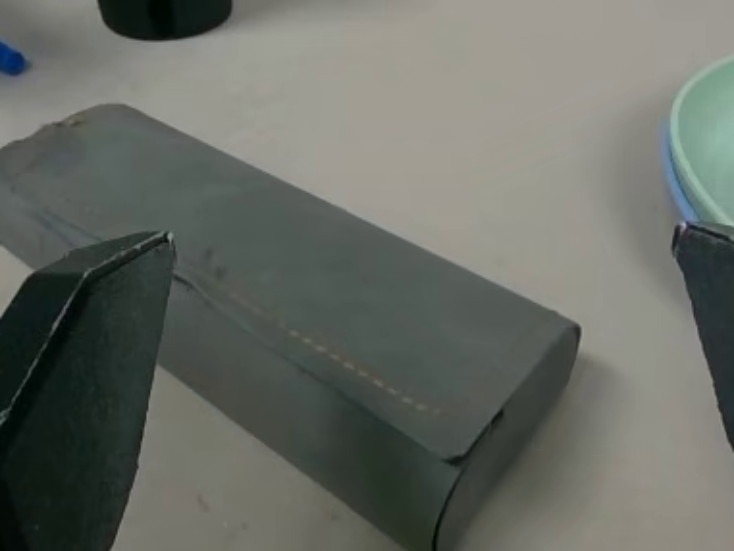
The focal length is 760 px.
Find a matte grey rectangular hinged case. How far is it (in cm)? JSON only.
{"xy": [289, 311], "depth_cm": 15.4}
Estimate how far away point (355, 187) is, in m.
0.234
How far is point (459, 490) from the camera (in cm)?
13.0
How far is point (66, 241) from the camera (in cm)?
18.1
